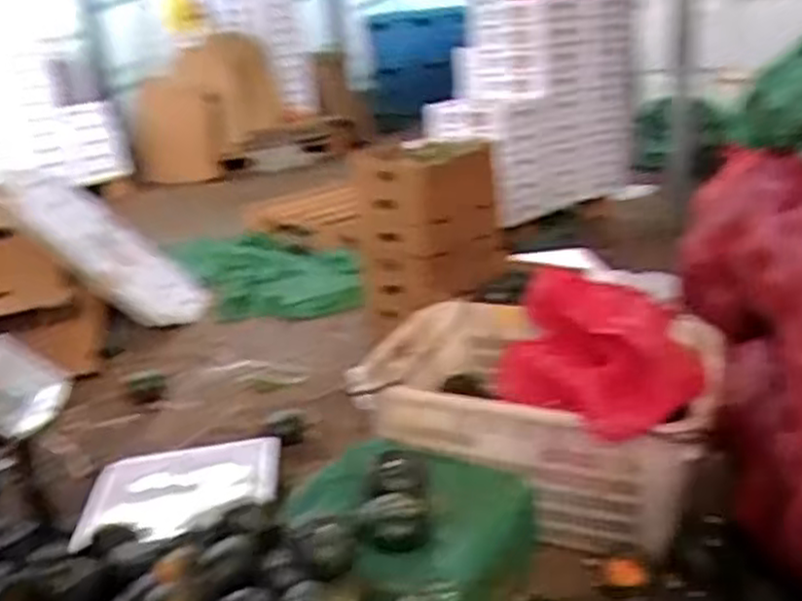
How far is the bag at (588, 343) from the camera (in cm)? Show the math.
Edge pixels: (523, 303), (704, 372)
Actual size ≈ 32.2 cm
Size in the image = √((704 - 523)² + (372 - 303)²) = 194 px
Focal length ≈ 770 px
Depth = focal length · actual size / size in the image = 770 · 32.2 / 194 = 127.8 cm
